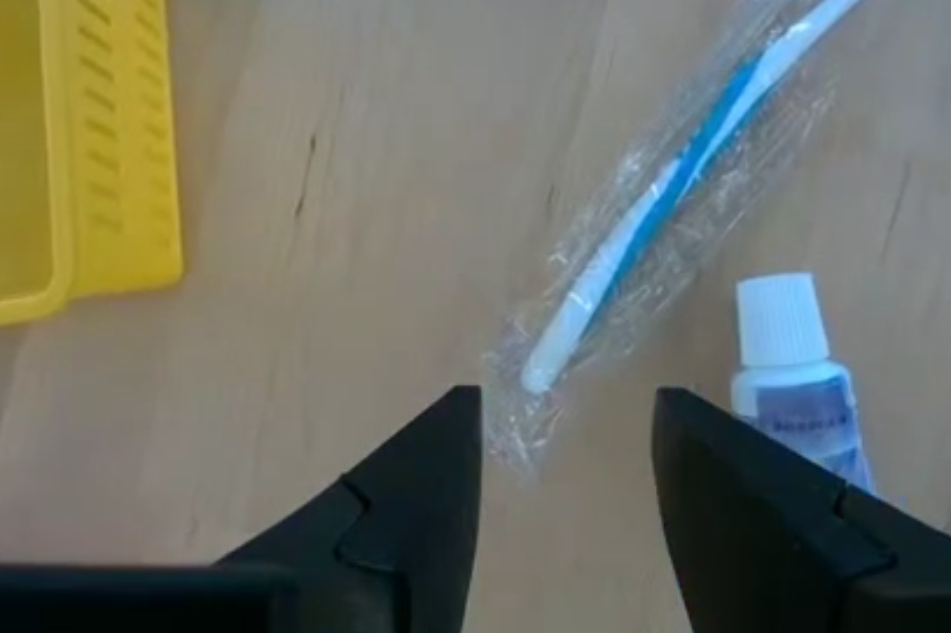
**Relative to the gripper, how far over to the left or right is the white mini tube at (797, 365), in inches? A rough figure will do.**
2in to the right

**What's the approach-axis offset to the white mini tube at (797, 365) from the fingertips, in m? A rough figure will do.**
About 0.05m

